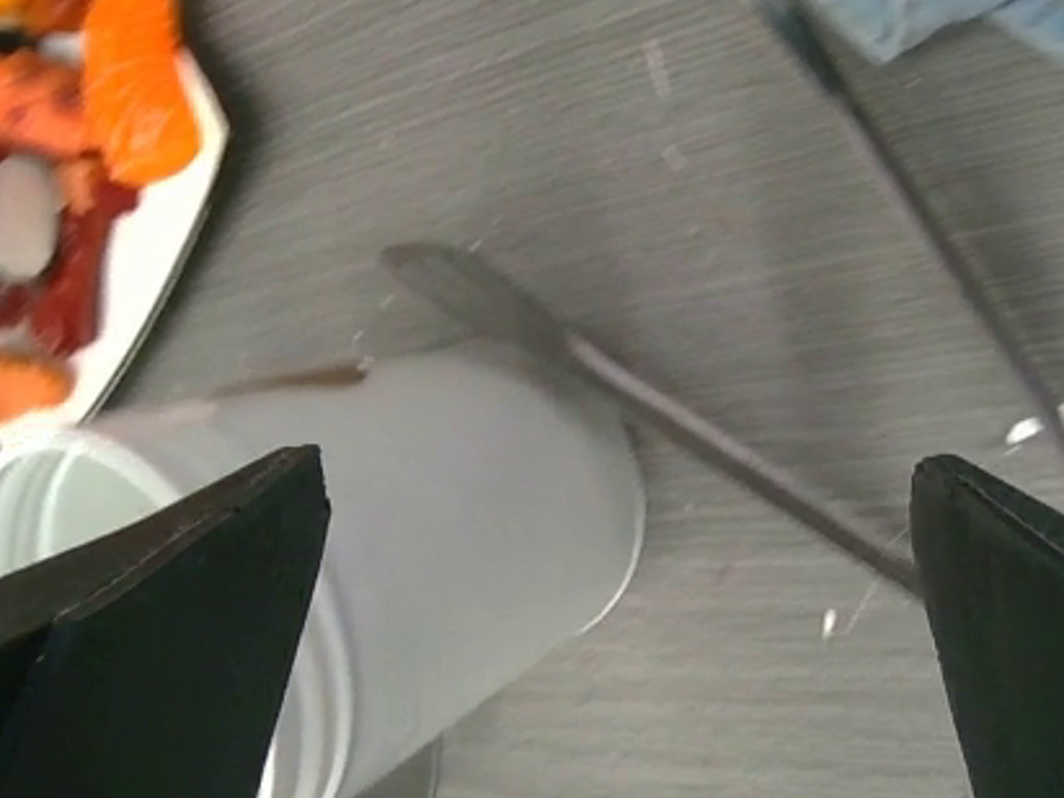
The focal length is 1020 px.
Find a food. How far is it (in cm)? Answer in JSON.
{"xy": [140, 120], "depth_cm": 36.0}
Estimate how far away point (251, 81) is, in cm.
37.5
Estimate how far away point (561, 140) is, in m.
0.317
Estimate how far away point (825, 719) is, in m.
0.302
